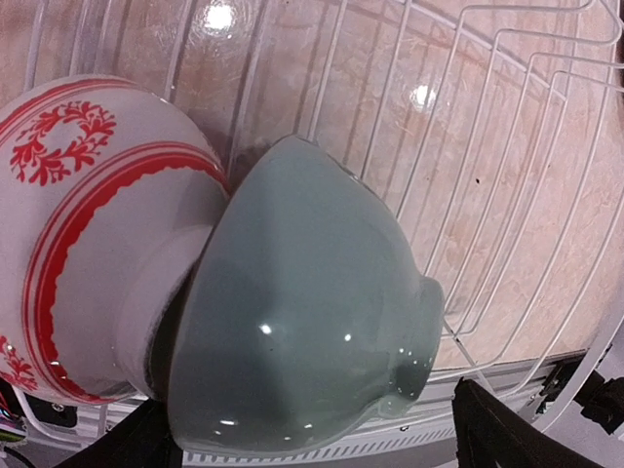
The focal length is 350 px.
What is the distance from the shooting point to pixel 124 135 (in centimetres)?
7.0

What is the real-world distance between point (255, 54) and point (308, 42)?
26 mm

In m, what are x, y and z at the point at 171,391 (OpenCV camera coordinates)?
(-0.030, 0.033, 0.064)

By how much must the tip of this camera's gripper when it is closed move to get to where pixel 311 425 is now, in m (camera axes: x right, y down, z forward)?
(-0.002, -0.006, -0.022)

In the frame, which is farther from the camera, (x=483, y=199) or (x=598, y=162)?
(x=598, y=162)

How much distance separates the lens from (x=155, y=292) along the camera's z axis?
66mm

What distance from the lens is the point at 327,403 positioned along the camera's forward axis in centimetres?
7.3

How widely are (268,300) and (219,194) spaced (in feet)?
0.127

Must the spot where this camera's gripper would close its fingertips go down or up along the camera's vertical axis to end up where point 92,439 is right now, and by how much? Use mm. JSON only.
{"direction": "down", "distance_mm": 114}

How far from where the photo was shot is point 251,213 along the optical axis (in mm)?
73

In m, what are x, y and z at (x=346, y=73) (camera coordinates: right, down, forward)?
(0.017, -0.079, 0.157)

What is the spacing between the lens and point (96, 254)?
0.062 meters

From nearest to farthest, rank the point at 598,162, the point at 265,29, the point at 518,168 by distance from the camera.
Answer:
the point at 265,29
the point at 518,168
the point at 598,162

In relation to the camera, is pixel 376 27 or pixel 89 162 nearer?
pixel 89 162

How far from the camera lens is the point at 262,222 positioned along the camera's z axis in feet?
0.240

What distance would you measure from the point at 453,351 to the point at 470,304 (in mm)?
53

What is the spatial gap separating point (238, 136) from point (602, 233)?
41.1 centimetres

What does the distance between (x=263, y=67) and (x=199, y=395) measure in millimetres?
137

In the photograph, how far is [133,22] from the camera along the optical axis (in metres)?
0.117

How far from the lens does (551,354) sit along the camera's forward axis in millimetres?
390

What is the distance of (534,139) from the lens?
0.700ft

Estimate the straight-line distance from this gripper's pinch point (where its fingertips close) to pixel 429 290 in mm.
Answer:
48

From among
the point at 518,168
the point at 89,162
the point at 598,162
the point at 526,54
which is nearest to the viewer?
the point at 89,162

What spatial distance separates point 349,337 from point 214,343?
0.030 metres

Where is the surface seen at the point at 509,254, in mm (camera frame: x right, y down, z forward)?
(159, 16, 248)

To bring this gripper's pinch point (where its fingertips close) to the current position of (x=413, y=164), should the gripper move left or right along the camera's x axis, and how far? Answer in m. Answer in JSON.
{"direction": "right", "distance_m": 0.057}

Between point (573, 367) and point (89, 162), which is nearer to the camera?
point (89, 162)
